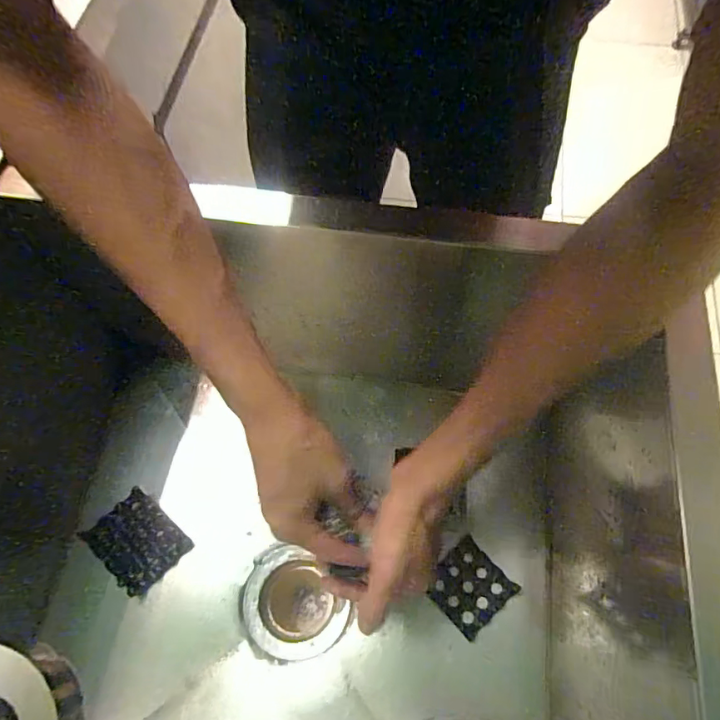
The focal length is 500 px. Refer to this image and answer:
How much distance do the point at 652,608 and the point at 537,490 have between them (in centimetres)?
15.2

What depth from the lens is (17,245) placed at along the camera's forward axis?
0.44 m

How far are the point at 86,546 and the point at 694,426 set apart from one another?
0.53 m

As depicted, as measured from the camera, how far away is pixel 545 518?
1.694 ft

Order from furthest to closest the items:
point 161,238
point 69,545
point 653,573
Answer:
1. point 69,545
2. point 653,573
3. point 161,238

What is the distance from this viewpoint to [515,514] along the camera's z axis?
53.2 centimetres

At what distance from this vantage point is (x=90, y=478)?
50.7 cm

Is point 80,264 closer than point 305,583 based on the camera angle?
Yes

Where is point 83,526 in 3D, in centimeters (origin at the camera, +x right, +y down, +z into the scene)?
(-27.0, 16.5, 49.2)

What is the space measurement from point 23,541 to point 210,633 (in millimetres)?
187

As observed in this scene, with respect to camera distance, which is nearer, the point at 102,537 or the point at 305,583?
the point at 102,537

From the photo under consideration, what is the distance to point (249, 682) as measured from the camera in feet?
1.54

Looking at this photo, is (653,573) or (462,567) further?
(462,567)

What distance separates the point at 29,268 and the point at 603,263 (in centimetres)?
46.5

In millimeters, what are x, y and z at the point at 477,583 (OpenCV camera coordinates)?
(119, 228, 487)

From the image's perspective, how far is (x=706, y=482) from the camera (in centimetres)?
28.4

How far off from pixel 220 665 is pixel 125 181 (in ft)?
1.39

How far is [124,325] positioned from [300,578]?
0.34 meters

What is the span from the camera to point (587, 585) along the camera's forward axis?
1.528 ft

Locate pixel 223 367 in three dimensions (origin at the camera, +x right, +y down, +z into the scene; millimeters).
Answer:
(-93, 7, 351)

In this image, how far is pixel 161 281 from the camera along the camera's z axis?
0.35 metres

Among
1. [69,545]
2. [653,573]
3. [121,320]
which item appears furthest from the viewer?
[121,320]

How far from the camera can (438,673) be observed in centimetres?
46.3
